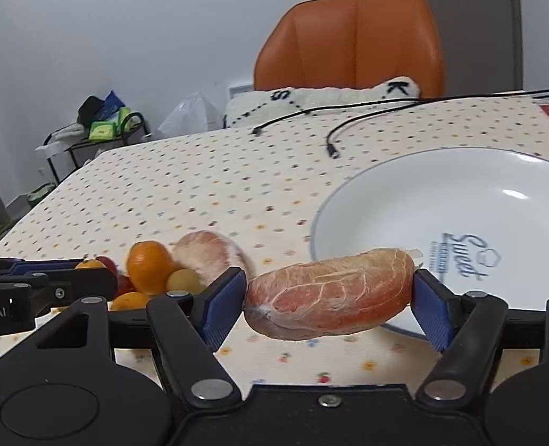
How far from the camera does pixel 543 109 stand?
42.3cm

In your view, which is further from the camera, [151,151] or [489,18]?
[489,18]

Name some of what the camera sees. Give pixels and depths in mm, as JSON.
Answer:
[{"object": "white plate", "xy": [478, 196], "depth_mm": 289}, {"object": "pink pomelo wedge", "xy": [329, 297], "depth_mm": 125}]

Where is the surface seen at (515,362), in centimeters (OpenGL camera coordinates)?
(12.5, -7.9, -17.5)

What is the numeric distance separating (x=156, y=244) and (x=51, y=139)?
205.7 centimetres

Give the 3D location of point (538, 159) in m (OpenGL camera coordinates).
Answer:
(0.207, 0.047, -0.261)

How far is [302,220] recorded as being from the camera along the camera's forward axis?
347mm

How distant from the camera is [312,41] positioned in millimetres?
896

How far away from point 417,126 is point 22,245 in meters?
0.526

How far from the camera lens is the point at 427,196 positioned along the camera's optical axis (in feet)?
0.999

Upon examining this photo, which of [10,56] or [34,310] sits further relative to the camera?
[10,56]

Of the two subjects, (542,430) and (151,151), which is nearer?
(542,430)

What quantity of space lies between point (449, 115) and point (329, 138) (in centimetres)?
16.4

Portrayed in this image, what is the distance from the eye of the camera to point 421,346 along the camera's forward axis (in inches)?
8.20

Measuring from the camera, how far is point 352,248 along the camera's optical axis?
0.898 feet

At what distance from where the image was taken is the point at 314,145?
48.4 cm

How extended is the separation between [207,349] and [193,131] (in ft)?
5.593

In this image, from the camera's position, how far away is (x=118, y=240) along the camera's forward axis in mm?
392
